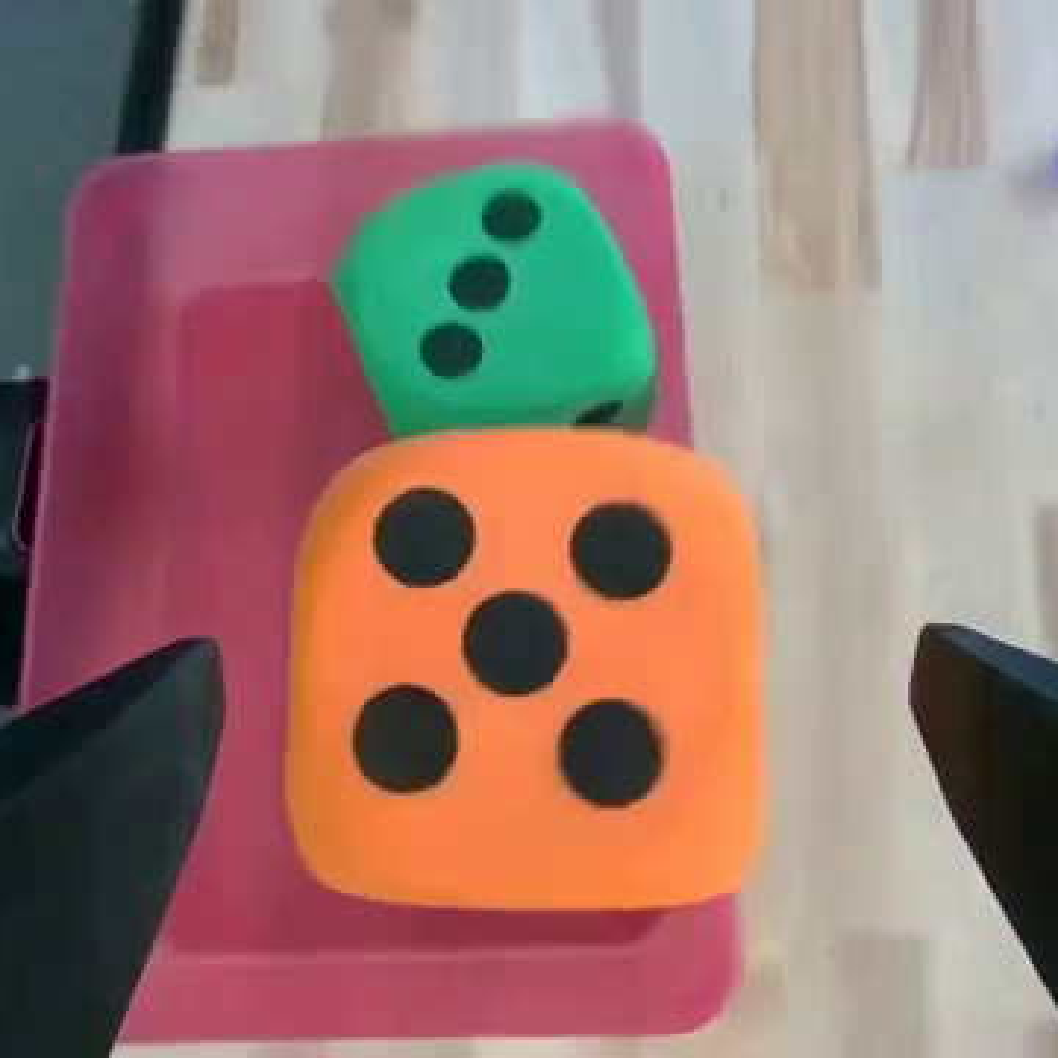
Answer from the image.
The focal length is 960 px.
Q: How wide should I open the fingers to get around the orange die? Round it.
A: About 3 in.
Q: In three-dimensional space, how far apart are the orange die near column 521, row 668 and the pink tray near column 195, row 351? Round it.
A: Looks like 10 in.
